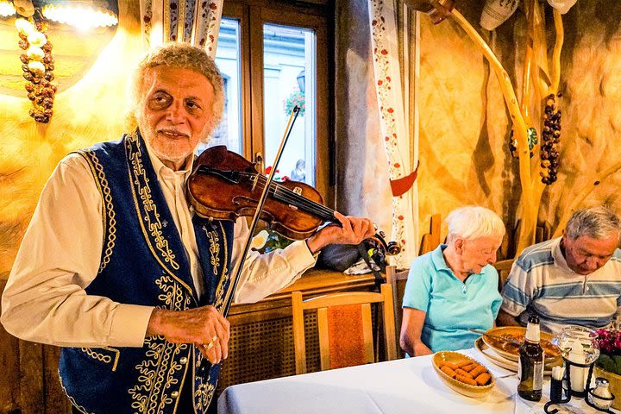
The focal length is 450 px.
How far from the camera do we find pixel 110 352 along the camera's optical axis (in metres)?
1.19

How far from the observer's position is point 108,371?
3.94 ft

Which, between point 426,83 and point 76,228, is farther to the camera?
point 426,83

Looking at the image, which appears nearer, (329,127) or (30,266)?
(30,266)

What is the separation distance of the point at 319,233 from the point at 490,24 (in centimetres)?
221

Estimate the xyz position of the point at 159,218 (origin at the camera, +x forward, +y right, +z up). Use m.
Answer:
(1.24, -0.42, -0.03)

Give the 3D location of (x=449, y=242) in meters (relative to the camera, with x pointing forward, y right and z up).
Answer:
(2.06, 0.64, -0.17)

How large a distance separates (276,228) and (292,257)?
121 millimetres

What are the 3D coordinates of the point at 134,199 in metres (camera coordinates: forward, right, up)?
(1.21, -0.48, 0.02)

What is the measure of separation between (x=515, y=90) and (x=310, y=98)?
1.54 m

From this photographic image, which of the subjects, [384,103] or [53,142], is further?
[384,103]

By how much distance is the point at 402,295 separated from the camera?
2721mm

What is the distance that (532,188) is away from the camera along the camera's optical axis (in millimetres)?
2900

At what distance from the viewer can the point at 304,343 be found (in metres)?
1.87

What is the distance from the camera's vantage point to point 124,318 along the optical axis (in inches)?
41.1

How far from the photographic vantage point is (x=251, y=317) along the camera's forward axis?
2.42 metres

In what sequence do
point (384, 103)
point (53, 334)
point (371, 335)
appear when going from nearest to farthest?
point (53, 334)
point (371, 335)
point (384, 103)

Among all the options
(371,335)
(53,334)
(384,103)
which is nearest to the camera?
(53,334)

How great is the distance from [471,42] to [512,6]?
313 mm

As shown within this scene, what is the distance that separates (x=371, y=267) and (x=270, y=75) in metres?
1.35

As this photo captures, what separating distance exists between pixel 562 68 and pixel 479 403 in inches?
101

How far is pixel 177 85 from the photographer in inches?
50.7

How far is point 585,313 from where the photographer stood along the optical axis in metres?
2.04
